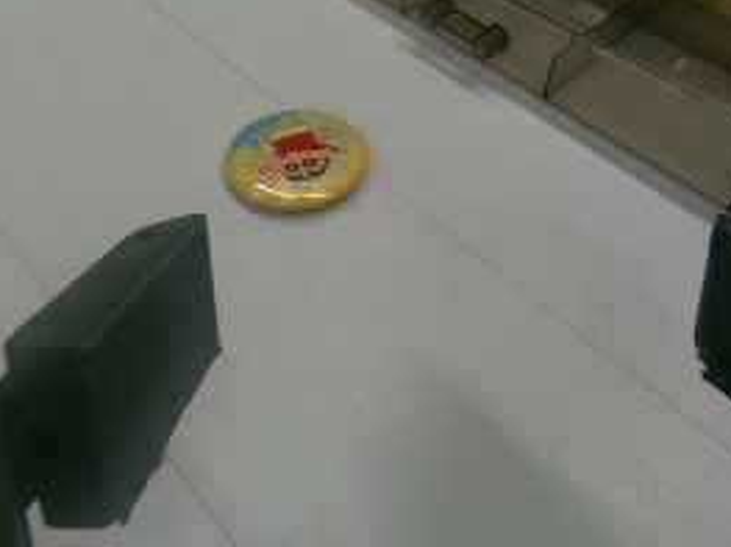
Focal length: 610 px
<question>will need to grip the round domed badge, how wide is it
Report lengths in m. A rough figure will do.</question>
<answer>0.04 m</answer>
